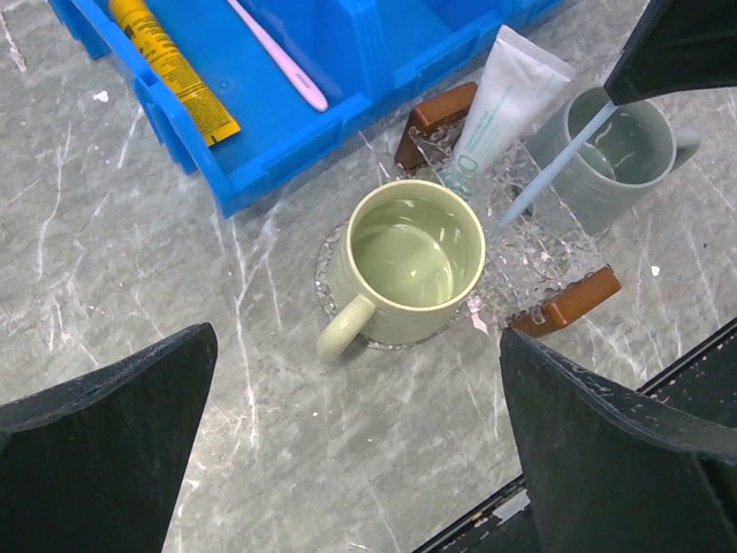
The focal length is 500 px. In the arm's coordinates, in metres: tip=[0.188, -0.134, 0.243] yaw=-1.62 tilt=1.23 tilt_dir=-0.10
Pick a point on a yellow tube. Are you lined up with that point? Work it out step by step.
Yellow tube: pixel (138, 23)
Where the gripper would land if it went straight down: (316, 405)
Error right in the image ~ -0.165 m
Error up in the image ~ 0.297 m
Image right, in the arm's axes = (cos(yaw), sin(yaw)) = (cos(-1.62), sin(-1.62)) = (-0.049, -0.999)
Image up, in the arm's axes = (-sin(yaw), cos(yaw)) = (0.999, -0.049)
Move = error right * image right + error up * image up = -0.165 * (-0.049, -0.999) + 0.297 * (0.999, -0.049) = (0.305, 0.150) m
New position = tip + move = (0.188, -0.134) + (0.305, 0.150) = (0.493, 0.016) m
Length of the move = sqrt(0.305**2 + 0.150**2) = 0.340 m
Lined up (within 0.02 m)? 0.340 >= 0.02, so no
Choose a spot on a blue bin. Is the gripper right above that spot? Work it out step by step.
Blue bin: pixel (375, 48)
Where the gripper would land if it went straight down: (316, 405)
Error right in the image ~ 0.025 m
Error up in the image ~ 0.246 m
Image right, in the arm's axes = (cos(yaw), sin(yaw)) = (cos(-1.62), sin(-1.62)) = (-0.049, -0.999)
Image up, in the arm's axes = (-sin(yaw), cos(yaw)) = (0.999, -0.049)
Move = error right * image right + error up * image up = 0.025 * (-0.049, -0.999) + 0.246 * (0.999, -0.049) = (0.245, -0.037) m
New position = tip + move = (0.188, -0.134) + (0.245, -0.037) = (0.433, -0.171) m
Length of the move = sqrt(0.245**2 + (-0.037)**2) = 0.248 m
Lined up (within 0.02 m)? 0.248 >= 0.02, so no
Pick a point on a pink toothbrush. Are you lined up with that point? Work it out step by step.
Pink toothbrush: pixel (294, 74)
Where the gripper would land if it went straight down: (316, 405)
Error right in the image ~ -0.036 m
Error up in the image ~ 0.279 m
Image right, in the arm's axes = (cos(yaw), sin(yaw)) = (cos(-1.62), sin(-1.62)) = (-0.049, -0.999)
Image up, in the arm's axes = (-sin(yaw), cos(yaw)) = (0.999, -0.049)
Move = error right * image right + error up * image up = -0.036 * (-0.049, -0.999) + 0.279 * (0.999, -0.049) = (0.280, 0.022) m
New position = tip + move = (0.188, -0.134) + (0.280, 0.022) = (0.468, -0.112) m
Length of the move = sqrt(0.280**2 + 0.022**2) = 0.281 m
Lined up (within 0.02 m)? 0.281 >= 0.02, so no
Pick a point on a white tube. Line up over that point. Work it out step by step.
White tube: pixel (525, 77)
Where the gripper would land if it went straight down: (316, 405)
Error right in the image ~ 0.104 m
Error up in the image ~ 0.175 m
Image right, in the arm's axes = (cos(yaw), sin(yaw)) = (cos(-1.62), sin(-1.62)) = (-0.049, -0.999)
Image up, in the arm's axes = (-sin(yaw), cos(yaw)) = (0.999, -0.049)
Move = error right * image right + error up * image up = 0.104 * (-0.049, -0.999) + 0.175 * (0.999, -0.049) = (0.170, -0.112) m
New position = tip + move = (0.188, -0.134) + (0.170, -0.112) = (0.358, -0.246) m
Length of the move = sqrt(0.170**2 + (-0.112)**2) = 0.204 m
Lined up to begin with (within 0.02 m)? 0.204 >= 0.02, so no
